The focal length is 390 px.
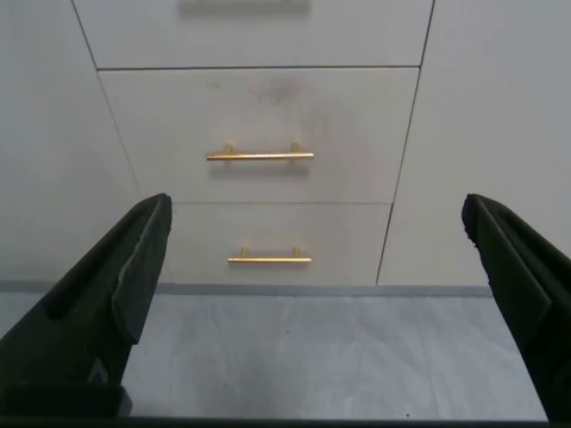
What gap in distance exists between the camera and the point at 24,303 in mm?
943

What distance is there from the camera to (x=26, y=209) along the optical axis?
27.14 inches

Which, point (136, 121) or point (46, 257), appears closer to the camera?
point (136, 121)

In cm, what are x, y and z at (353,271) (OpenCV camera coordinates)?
(14.0, 11.8, 79.3)

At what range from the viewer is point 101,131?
1.845 feet

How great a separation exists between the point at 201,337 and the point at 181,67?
58.9 cm

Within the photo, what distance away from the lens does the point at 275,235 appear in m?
0.717

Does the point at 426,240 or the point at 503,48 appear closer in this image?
the point at 503,48

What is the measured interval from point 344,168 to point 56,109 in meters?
0.418

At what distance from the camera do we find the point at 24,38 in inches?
18.60

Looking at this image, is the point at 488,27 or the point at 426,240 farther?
the point at 426,240

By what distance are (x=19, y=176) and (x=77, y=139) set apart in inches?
5.75

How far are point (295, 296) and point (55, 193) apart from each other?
52.6 cm

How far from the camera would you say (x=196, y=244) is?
74.3cm

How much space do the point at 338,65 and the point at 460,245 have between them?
1.427 ft

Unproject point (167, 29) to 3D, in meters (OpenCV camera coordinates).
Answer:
(-0.139, -0.219, 0.461)

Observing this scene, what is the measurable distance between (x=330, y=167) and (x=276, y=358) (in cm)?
44.2

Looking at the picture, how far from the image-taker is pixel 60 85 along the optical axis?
51.4 centimetres

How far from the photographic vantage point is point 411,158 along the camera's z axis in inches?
23.10

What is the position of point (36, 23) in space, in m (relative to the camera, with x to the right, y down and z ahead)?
(-0.292, -0.224, 0.459)

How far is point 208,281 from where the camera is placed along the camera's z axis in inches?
32.76
